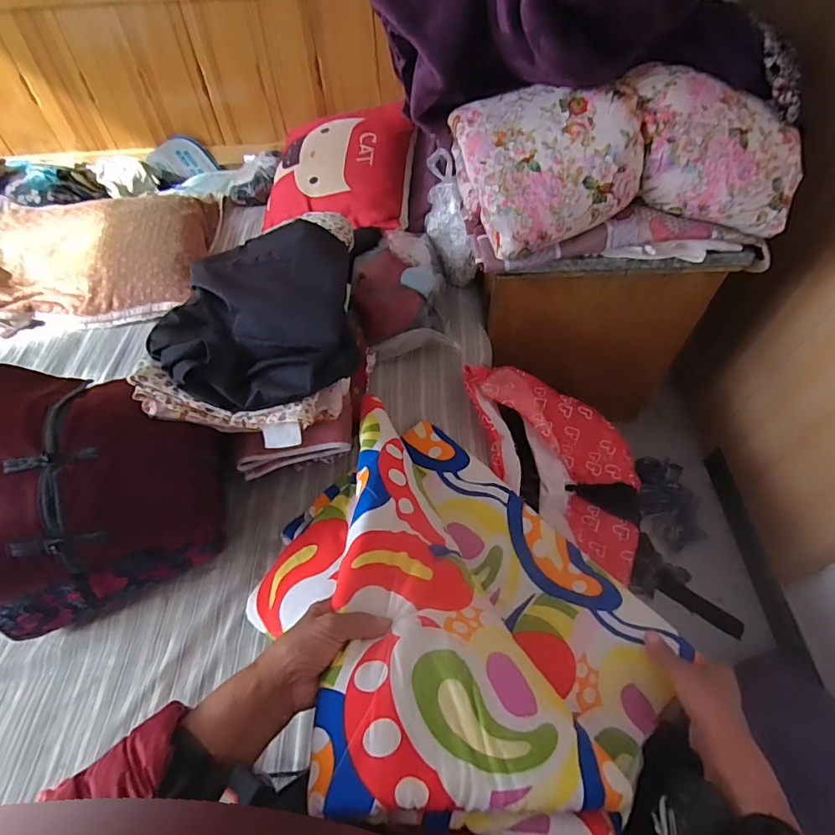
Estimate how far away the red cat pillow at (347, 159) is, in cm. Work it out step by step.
Edge pixels: (276, 167), (412, 167)
Real span ≈ 29.4 cm
Span in pixels = 412 − 276 = 136 px
Focal length ≈ 470 px
Depth = focal length × real span / span in pixels = 470 × 29.4 / 136 = 101.6 cm
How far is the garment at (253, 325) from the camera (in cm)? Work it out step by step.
Edge pixels: (146, 349), (360, 350)
Real span ≈ 28.9 cm
Span in pixels = √((360 − 146)² + (350 − 349)²) = 214 px
Depth = focal length × real span / span in pixels = 470 × 28.9 / 214 = 63.5 cm
